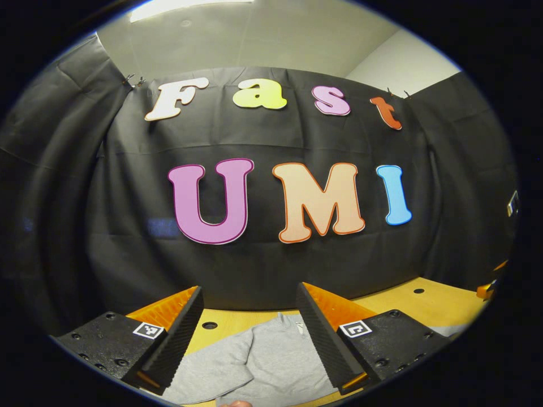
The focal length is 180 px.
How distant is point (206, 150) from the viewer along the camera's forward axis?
628 millimetres

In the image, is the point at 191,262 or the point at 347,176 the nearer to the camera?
the point at 191,262

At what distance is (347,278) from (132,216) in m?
0.871

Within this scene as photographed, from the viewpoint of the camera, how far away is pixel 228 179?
57.0 cm

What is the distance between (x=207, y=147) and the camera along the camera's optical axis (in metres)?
0.630

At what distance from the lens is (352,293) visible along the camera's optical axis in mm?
578

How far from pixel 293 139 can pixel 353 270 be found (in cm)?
61.9

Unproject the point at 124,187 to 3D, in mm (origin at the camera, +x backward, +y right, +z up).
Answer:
(-555, -589, 78)

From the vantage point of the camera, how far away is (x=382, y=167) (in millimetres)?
675

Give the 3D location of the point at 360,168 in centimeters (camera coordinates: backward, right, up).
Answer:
(-68.2, 37.3, 16.6)

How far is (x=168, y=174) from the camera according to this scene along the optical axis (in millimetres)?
592

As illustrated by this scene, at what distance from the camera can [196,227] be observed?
0.578 metres

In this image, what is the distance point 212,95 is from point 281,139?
0.439m

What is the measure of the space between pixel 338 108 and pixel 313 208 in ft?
1.975

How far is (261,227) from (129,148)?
0.687 m

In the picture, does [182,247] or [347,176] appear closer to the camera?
[182,247]

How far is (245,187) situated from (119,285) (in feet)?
2.234

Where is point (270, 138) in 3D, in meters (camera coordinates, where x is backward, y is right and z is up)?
(-0.668, 0.002, 0.287)

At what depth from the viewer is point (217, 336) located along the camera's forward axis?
0.390 m

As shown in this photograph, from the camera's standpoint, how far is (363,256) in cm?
60.0

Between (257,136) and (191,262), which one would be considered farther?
(257,136)
